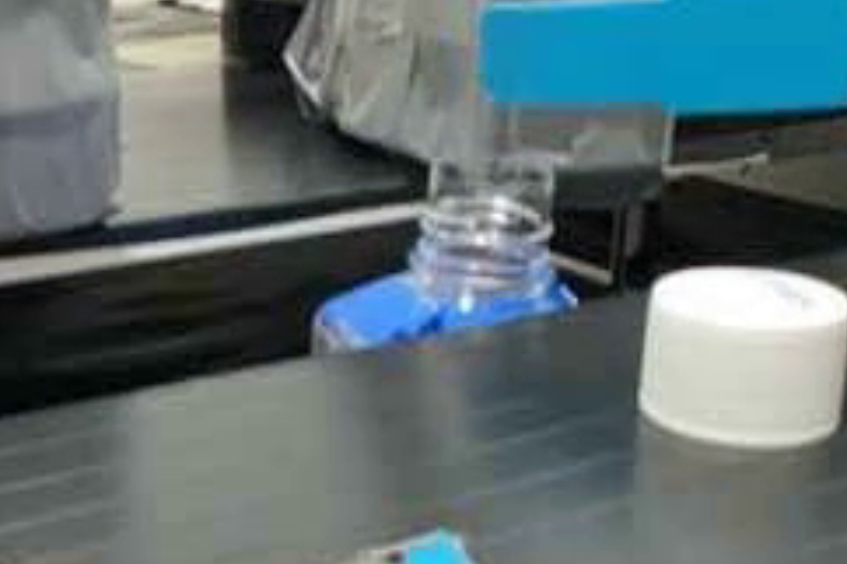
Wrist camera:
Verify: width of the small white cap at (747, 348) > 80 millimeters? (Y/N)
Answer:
N
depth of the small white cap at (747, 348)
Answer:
Close to 28.7 centimeters.
